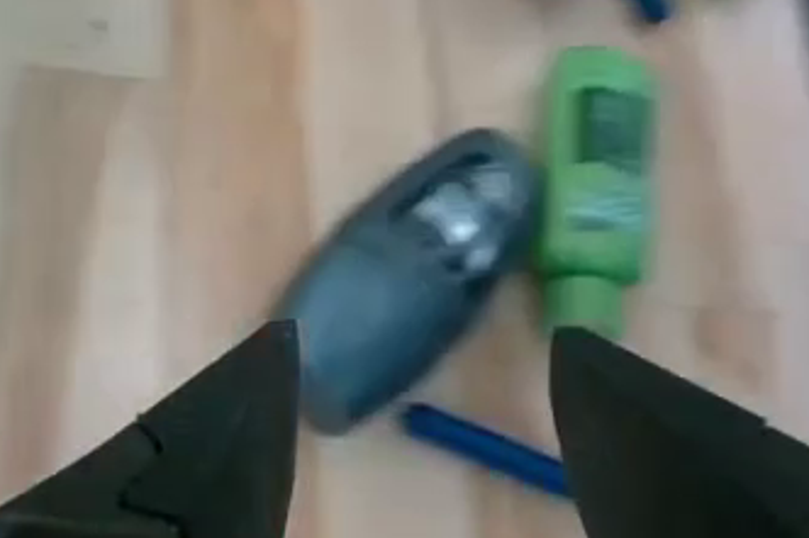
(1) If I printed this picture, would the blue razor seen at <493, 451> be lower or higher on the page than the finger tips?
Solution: The blue razor seen at <493, 451> is lower in the picture.
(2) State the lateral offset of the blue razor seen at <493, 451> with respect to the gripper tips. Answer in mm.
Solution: Maybe 29 millimetres to the right.
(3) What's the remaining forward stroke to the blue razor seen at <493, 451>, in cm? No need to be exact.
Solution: Roughly 9 centimetres.
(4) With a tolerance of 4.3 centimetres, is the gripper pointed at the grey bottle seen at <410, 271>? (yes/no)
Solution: Yes
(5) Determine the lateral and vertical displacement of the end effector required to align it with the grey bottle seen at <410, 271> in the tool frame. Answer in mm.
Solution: Aligning the claw with the grey bottle seen at <410, 271> in gripper coordinates takes 3 millimetres to the right and 24 millimetres down.
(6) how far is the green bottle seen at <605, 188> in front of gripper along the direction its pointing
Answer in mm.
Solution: The green bottle seen at <605, 188> is 137 millimetres ahead.
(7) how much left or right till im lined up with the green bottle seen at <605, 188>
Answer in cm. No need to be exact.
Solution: I'd say 7 centimetres to the right.
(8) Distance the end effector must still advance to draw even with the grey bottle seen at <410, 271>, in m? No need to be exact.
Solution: 0.09 metres in the pointing direction.
